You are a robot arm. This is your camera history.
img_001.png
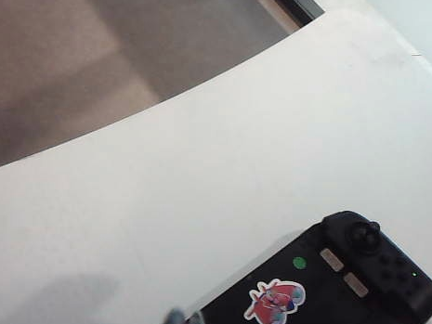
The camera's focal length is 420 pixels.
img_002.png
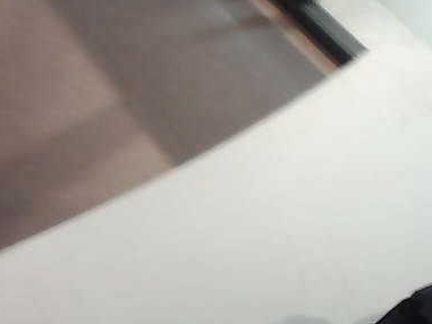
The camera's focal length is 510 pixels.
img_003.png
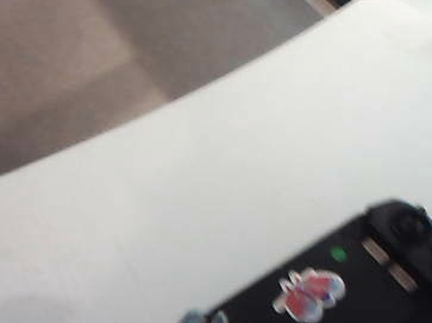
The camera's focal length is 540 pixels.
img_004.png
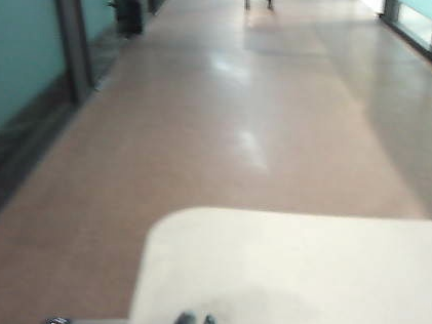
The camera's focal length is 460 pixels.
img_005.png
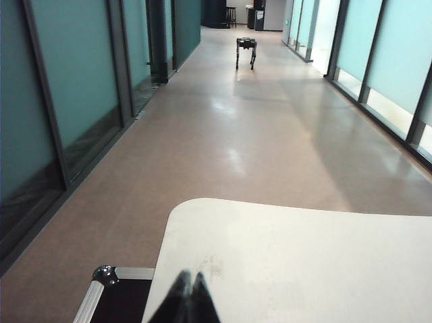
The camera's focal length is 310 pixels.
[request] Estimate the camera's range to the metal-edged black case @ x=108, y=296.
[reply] 53.0 cm
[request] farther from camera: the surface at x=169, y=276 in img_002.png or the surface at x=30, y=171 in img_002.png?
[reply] the surface at x=30, y=171 in img_002.png
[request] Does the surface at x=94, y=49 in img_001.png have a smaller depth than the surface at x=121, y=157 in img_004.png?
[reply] yes
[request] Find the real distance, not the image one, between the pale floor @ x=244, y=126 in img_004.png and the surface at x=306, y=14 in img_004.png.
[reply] 184.2 cm
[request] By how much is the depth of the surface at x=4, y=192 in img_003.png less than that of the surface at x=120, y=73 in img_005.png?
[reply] 146.8 cm
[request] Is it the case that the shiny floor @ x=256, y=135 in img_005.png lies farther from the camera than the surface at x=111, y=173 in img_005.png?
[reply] yes
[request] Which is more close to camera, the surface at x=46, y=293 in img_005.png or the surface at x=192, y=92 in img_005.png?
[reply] the surface at x=46, y=293 in img_005.png
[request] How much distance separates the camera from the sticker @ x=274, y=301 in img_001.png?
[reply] 30.9 cm
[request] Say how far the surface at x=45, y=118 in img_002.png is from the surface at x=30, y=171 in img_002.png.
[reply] 14.9 cm
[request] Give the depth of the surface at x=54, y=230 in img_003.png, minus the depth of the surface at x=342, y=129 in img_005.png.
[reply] -186.9 cm
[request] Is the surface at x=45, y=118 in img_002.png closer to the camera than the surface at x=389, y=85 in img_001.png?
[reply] no
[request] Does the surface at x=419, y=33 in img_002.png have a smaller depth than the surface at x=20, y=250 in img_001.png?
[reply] no
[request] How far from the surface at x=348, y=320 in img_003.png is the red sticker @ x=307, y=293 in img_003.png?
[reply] 3.0 cm
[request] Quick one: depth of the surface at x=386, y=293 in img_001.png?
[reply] 32.2 cm
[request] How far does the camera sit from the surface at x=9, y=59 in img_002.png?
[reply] 129.5 cm
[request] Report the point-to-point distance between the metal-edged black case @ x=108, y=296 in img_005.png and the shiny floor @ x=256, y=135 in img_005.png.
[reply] 169.6 cm
